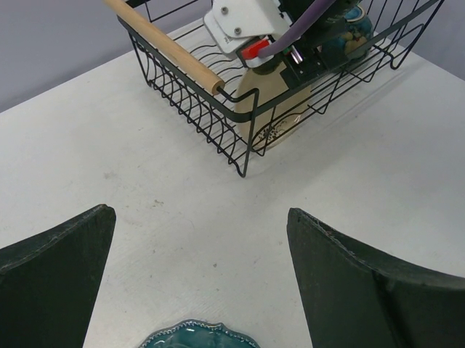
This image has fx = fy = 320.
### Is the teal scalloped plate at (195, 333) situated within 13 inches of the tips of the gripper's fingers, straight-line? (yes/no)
Yes.

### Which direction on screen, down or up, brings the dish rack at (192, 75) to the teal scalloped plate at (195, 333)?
Down.

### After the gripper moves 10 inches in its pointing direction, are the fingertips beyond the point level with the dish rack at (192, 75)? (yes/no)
Yes.

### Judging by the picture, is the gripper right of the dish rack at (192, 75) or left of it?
Right.

